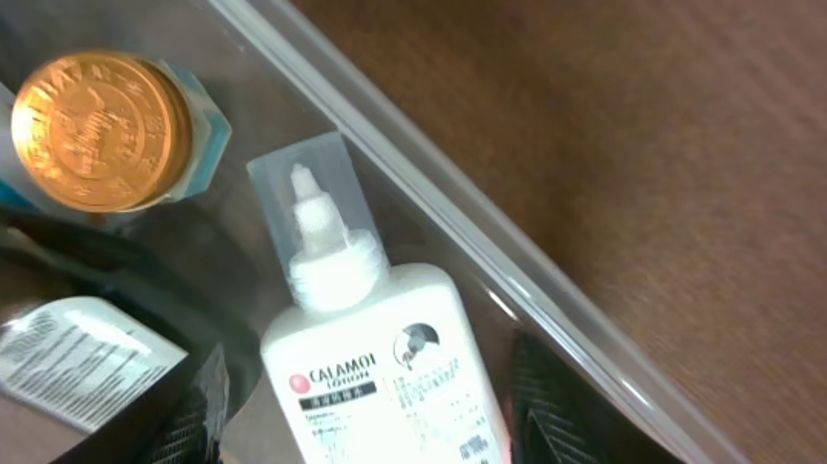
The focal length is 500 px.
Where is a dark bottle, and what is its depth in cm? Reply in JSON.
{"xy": [83, 357], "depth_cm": 12.5}
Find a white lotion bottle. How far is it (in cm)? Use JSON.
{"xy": [375, 349], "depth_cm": 13.8}
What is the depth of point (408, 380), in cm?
14.0
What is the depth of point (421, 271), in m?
0.147
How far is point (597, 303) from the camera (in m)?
0.175
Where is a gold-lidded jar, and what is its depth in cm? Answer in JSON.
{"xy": [100, 131], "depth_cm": 11.7}
